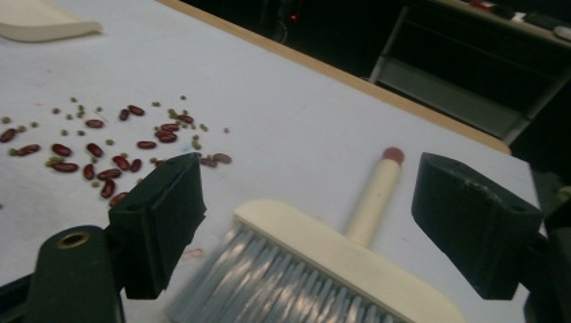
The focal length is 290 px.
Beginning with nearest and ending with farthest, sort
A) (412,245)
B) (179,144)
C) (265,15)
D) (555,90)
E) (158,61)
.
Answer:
(412,245) < (179,144) < (158,61) < (555,90) < (265,15)

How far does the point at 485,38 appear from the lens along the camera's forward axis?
1.32 meters

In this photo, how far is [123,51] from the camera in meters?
0.36

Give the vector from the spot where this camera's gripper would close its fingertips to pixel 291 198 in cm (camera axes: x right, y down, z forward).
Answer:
(-0.3, 2.5, 13.3)

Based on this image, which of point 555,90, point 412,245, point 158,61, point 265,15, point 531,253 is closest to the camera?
point 531,253

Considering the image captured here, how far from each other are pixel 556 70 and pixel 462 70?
0.35 m

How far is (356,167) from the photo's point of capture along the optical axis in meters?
0.30

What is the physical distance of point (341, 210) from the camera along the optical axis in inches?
9.77

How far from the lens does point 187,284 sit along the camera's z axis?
0.17 m

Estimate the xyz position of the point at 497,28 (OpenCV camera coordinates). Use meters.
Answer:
(0.678, -0.423, 0.927)

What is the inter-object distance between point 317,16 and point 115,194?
1844mm

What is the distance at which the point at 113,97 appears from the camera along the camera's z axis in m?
0.29

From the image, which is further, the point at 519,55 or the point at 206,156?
the point at 519,55

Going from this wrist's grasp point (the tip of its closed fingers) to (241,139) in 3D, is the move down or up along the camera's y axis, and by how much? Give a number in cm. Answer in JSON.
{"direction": "up", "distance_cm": 2.8}

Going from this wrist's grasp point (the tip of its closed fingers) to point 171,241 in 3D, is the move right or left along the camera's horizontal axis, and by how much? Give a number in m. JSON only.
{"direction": "left", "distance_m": 0.038}

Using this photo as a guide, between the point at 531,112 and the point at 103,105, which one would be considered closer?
the point at 103,105

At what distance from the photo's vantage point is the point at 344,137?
33.2 centimetres

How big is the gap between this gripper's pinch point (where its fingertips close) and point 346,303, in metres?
0.11

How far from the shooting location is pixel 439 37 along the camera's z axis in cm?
140.5

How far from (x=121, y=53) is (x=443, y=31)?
1484mm

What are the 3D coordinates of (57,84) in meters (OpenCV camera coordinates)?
(-0.226, -0.077, 0.288)

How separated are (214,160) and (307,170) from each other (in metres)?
0.09

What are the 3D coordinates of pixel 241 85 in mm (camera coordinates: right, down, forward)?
(-55, -96, 370)

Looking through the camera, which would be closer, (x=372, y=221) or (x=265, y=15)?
(x=372, y=221)

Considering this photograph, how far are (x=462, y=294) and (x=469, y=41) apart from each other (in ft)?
4.94

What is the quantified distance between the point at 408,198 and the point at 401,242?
0.192ft

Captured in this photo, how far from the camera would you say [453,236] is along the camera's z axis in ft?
0.26
